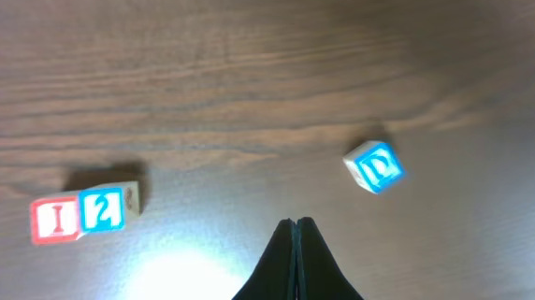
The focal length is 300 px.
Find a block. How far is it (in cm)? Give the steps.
Location: (54, 210)
Endpoints: (31, 222), (78, 217)
Span in pixels = √((78 − 31)² + (222 − 217)²) = 47 px
Actual span ≈ 3.2 cm
Depth = focal length × actual span ÷ span in pixels = 300 × 3.2 ÷ 47 = 20.4 cm
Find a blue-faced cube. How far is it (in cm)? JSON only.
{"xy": [372, 163], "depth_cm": 23.5}
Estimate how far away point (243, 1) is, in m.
0.26
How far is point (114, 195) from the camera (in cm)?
21.4
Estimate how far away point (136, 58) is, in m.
0.25
